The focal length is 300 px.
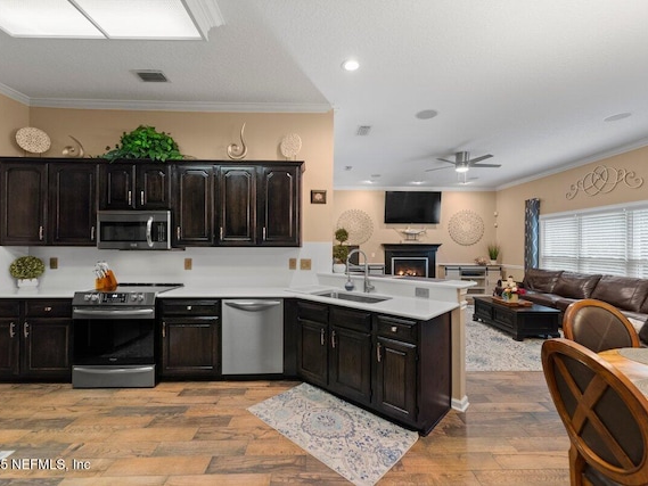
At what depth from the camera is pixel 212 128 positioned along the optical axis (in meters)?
3.68

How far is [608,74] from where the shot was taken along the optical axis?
9.17 ft

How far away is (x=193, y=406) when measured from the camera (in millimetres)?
2653

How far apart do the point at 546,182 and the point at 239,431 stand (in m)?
7.53

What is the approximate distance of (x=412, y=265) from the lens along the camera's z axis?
25.5ft

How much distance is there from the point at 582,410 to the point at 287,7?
2.78m

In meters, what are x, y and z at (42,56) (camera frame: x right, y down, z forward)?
(-2.56, -1.70, 2.77)

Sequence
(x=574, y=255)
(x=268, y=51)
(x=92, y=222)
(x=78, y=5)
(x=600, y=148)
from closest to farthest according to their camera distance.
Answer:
(x=78, y=5), (x=268, y=51), (x=92, y=222), (x=600, y=148), (x=574, y=255)

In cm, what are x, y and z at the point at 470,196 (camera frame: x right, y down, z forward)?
(407, -130, 821)

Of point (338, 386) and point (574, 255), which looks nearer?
point (338, 386)

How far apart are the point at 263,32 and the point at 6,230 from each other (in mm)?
3412

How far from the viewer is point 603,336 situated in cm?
198

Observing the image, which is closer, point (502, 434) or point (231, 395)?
point (502, 434)

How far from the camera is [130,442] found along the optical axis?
86.0 inches

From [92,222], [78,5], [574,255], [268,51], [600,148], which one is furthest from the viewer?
[574,255]

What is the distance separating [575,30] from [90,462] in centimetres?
461

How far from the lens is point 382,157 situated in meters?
5.62

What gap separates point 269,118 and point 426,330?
118 inches

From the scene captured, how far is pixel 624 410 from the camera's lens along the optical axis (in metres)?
0.98

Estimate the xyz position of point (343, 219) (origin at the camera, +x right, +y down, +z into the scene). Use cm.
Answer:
(53, -66, 816)

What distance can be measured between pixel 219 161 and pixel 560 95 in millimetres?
3811

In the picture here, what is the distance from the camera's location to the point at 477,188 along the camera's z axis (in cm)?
819

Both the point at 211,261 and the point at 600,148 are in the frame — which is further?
the point at 600,148
